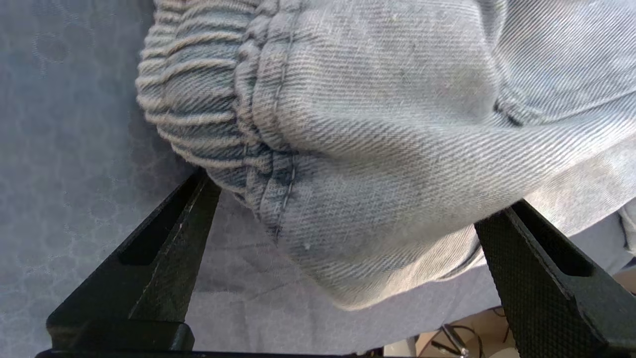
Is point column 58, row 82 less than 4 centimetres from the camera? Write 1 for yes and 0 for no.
0
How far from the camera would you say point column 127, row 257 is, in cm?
The depth is 7.6 centimetres.
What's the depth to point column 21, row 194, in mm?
Approximately 98 millimetres.
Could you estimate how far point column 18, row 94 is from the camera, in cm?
I'd estimate 9.3 centimetres.
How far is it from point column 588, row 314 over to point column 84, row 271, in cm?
Around 14.3 centimetres.
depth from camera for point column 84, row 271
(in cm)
It's 11.1 centimetres away.
